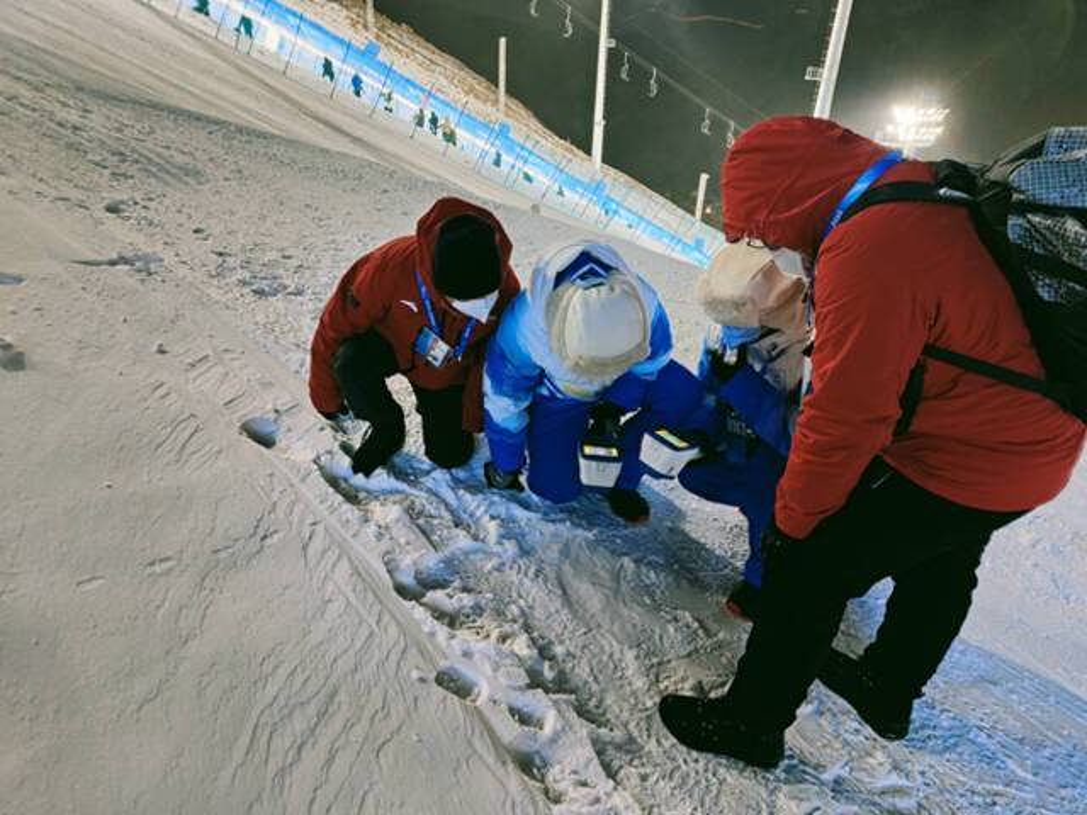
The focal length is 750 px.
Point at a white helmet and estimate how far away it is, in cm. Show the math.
Pixel: (598, 323)
Edge pixels: (590, 257), (607, 381)
Span in the image = √((607 - 590)² + (381 - 257)²) = 125 px
True span ≈ 31.1 cm
Depth = focal length × true span / span in the image = 750 × 31.1 / 125 = 186.6 cm
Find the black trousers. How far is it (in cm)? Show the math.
Pixel: (846, 573)
Edge pixels: (731, 708), (968, 508)
Span in the image = √((968 - 731)² + (708 - 508)²) = 310 px
True span ≈ 61.4 cm
Depth = focal length × true span / span in the image = 750 × 61.4 / 310 = 148.5 cm
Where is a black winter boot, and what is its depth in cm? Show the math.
Pixel: (719, 730)
Edge pixels: (659, 707), (782, 758)
Span in the image = √((782 - 659)² + (758 - 707)²) = 133 px
True span ≈ 28.3 cm
Depth = focal length × true span / span in the image = 750 × 28.3 / 133 = 159.6 cm
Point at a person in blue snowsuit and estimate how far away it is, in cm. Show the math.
Pixel: (748, 396)
Edge pixels: (741, 617), (754, 250)
Span in the image = √((754 - 741)² + (617 - 250)²) = 367 px
True span ≈ 104.9 cm
Depth = focal length × true span / span in the image = 750 × 104.9 / 367 = 214.4 cm
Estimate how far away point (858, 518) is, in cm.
143.2
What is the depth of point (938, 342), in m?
1.26
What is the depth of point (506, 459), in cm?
225.9
